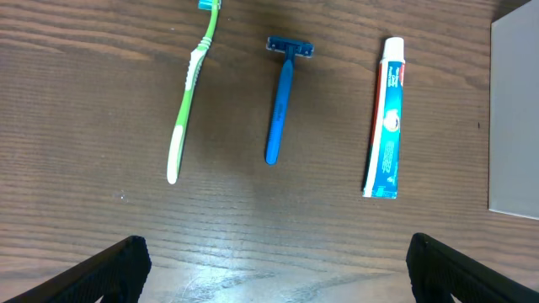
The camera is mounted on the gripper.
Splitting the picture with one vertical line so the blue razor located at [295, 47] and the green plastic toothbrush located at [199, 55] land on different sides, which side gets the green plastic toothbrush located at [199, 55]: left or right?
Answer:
left
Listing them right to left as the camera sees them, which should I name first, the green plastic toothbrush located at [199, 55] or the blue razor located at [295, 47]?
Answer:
the blue razor
